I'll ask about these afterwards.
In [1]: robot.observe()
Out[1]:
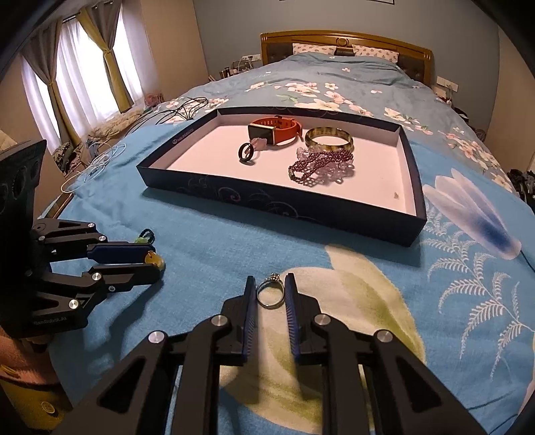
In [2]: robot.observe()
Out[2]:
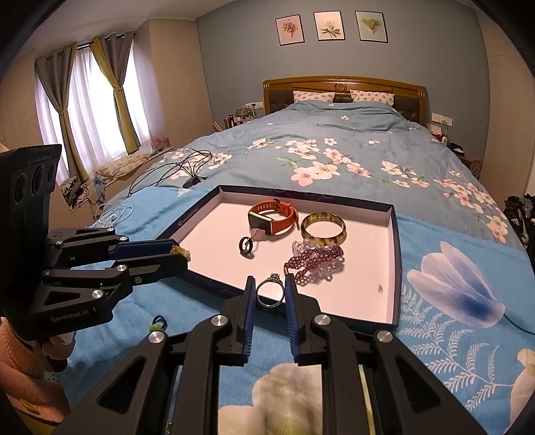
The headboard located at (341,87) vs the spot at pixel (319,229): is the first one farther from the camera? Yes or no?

yes

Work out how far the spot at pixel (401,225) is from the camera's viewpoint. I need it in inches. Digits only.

10.1

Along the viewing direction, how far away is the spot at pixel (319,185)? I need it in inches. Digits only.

20.0

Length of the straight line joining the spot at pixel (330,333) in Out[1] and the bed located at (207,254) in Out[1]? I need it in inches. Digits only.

4.4

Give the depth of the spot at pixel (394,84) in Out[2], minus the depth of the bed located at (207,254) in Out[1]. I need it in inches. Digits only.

46.5

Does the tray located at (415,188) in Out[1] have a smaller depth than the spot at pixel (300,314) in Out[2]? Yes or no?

no

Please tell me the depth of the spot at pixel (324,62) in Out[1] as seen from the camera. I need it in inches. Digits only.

49.6

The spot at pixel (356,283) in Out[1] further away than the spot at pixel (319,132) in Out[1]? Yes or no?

no

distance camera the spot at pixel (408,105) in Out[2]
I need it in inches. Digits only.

53.3

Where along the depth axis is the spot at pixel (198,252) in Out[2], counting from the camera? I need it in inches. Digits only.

10.8

